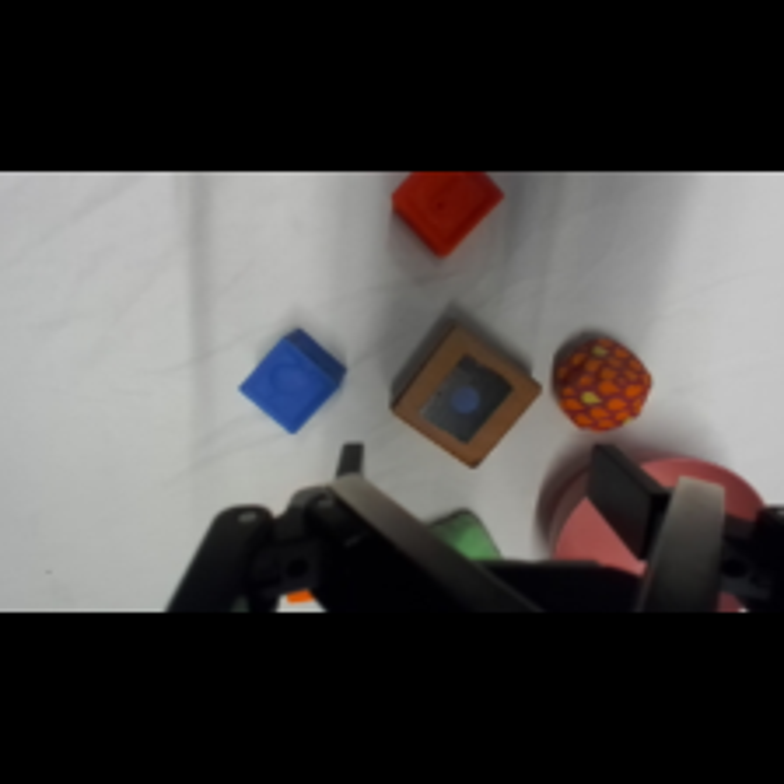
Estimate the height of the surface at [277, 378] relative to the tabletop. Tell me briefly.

Its height is 48 mm.

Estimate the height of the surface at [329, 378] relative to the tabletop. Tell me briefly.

Its height is 48 mm.

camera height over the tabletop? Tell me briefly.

It's 364 mm up.

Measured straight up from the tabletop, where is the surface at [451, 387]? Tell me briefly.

Its height is 37 mm.

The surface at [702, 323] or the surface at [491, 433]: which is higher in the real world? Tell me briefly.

It's the surface at [491, 433].

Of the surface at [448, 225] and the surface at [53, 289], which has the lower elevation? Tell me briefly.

It's the surface at [53, 289].

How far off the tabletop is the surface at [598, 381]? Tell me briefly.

Its height is 46 mm.

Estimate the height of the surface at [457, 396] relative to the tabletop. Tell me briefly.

It's 37 mm up.

